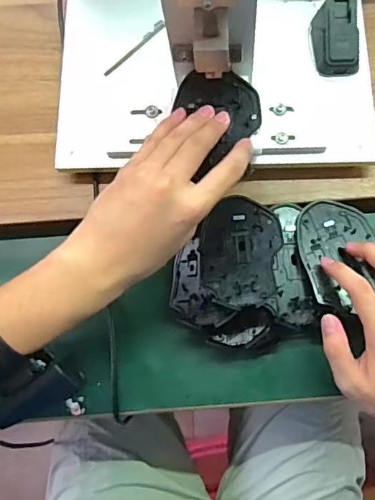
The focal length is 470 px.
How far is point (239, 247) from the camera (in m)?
0.423
